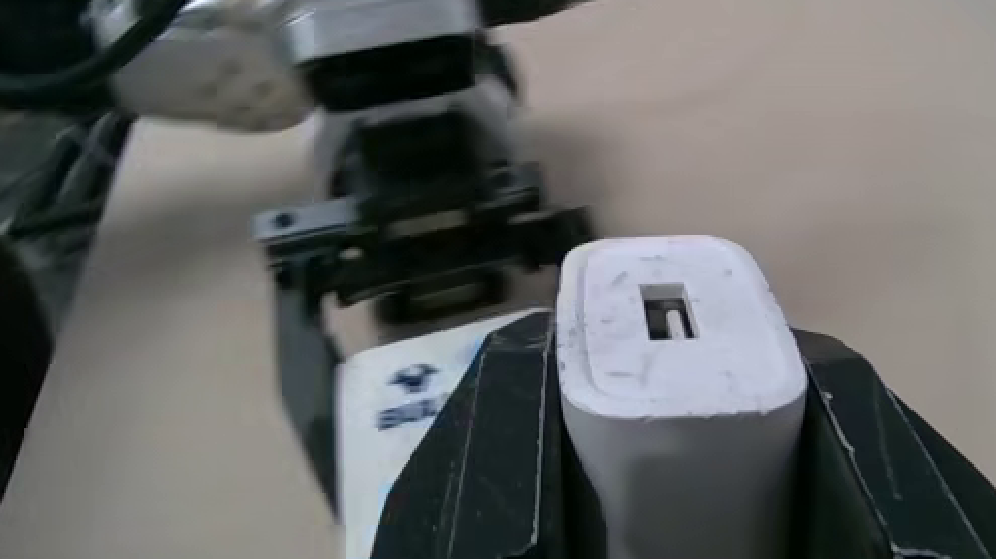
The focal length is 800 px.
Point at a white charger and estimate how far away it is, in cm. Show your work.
Location: (681, 368)
Opposite edges: (588, 479), (789, 479)
Size in pixels = 789 - 588 = 201 px
Real size ≈ 1.8 cm
Distance = focal length × real size / size in pixels = 800 × 1.8 / 201 = 7.2 cm
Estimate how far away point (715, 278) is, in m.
0.083
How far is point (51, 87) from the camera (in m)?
0.207
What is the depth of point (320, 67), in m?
0.186
